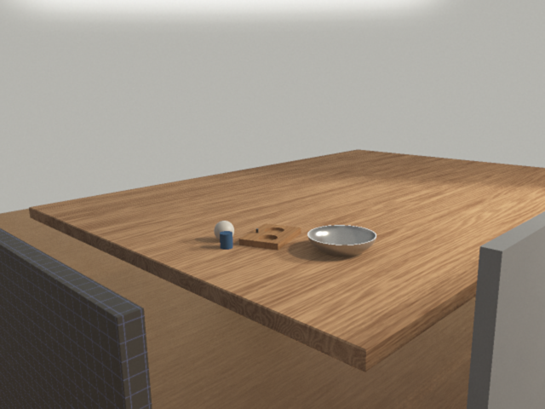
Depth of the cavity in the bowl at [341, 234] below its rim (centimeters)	2.9 centimeters
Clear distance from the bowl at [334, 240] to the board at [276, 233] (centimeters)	5.0 centimeters
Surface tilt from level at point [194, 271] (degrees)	1°
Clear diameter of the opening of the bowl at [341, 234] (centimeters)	12.1 centimeters
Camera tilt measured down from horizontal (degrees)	14°
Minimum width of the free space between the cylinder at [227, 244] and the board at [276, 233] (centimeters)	1.4 centimeters
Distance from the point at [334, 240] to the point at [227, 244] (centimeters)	20.2 centimeters
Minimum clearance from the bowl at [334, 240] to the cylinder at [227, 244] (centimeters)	14.1 centimeters
